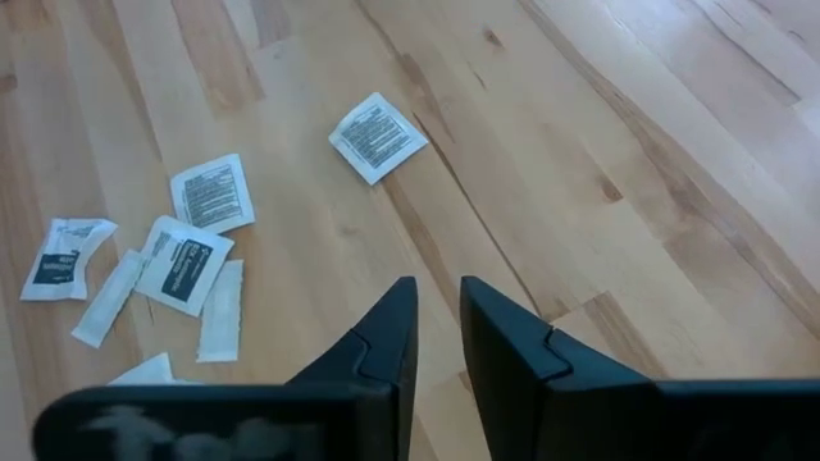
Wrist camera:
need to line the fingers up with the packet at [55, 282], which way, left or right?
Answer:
Left
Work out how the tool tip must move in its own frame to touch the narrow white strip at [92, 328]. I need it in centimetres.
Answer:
Left: 20.6 centimetres, then down: 9.3 centimetres, then forward: 12.2 centimetres
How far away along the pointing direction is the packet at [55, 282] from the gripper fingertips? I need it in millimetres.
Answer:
Around 141 millimetres
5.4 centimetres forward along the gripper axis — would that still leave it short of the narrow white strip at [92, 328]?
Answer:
Yes
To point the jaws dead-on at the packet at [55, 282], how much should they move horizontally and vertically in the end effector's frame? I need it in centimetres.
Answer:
Left: 23.8 centimetres, then down: 7.1 centimetres
